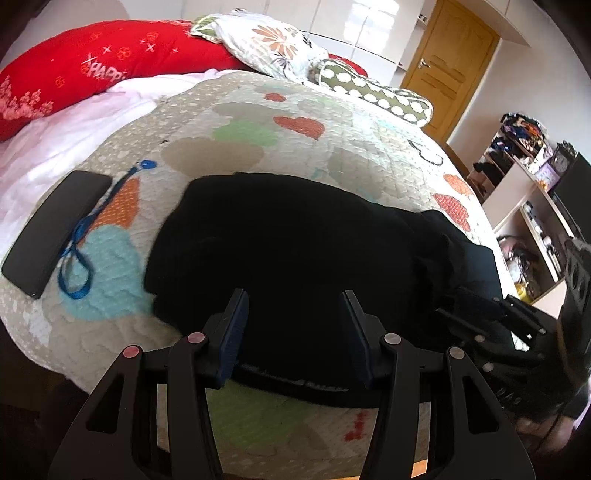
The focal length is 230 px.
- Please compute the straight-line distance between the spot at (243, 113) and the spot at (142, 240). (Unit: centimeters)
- 29.3 cm.
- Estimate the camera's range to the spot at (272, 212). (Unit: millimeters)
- 166 mm.
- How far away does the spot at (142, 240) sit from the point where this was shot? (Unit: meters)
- 0.157 m.
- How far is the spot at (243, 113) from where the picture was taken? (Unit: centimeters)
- 34.4 cm.
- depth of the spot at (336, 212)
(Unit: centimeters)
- 19.0 cm.
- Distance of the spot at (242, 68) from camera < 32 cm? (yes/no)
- No.
